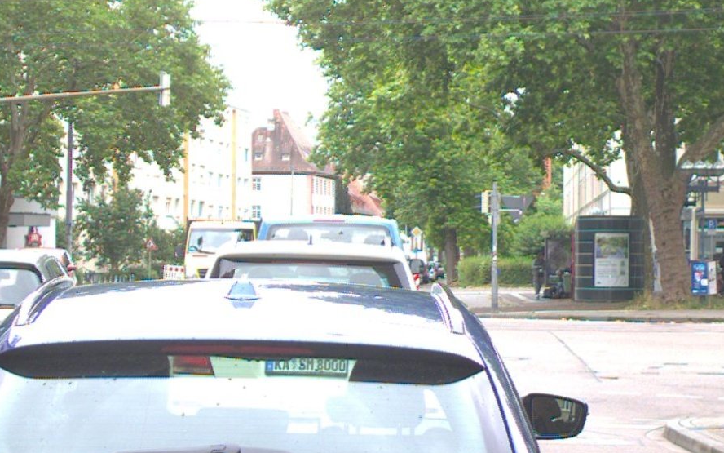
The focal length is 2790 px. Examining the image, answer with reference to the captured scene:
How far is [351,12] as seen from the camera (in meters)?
72.3

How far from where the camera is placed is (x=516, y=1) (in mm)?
69100

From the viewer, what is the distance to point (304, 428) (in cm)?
646

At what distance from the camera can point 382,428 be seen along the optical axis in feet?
21.5

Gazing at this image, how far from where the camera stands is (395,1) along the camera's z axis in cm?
7235

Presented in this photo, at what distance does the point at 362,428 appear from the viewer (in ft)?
21.6
